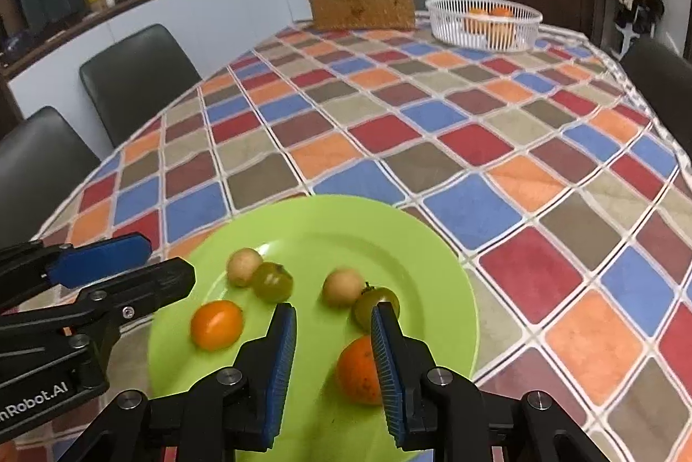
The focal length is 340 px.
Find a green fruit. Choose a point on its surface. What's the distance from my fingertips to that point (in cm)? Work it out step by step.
Where the fingertips would meet: at (336, 314), depth ≈ 12.9 cm
Green fruit: at (272, 282), depth ≈ 22.2 cm
Forward = object depth - fingertip depth = 22.2 - 12.9 = 9.3 cm
Right of the fingertips ≈ -4.2 cm
Down from the fingertips ≈ 0.5 cm
Distance = √(forward² + right² + down²) = √(9.3² + (-4.2)² + 0.5²) = 10.2 cm
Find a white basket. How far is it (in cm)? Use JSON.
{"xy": [498, 33], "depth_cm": 51.8}
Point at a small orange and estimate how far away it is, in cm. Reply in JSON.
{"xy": [217, 324], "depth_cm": 20.0}
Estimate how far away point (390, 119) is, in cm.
39.7
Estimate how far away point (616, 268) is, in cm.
20.4
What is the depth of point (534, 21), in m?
0.48
